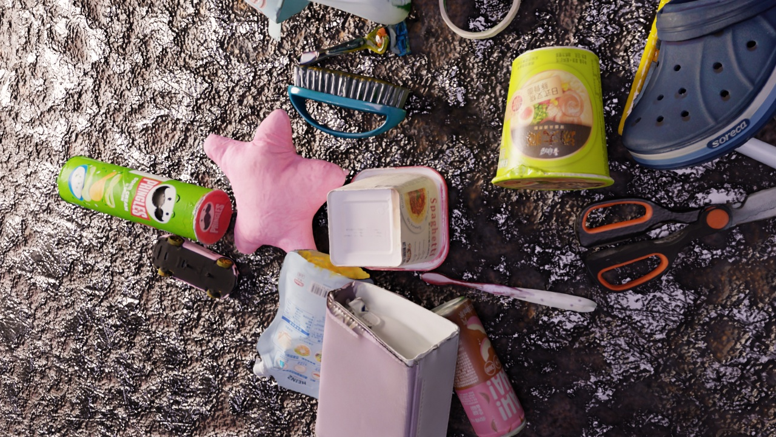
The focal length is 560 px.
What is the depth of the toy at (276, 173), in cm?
65.2
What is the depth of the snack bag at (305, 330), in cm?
66.2
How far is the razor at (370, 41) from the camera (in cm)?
63.8
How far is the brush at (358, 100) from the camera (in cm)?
62.7
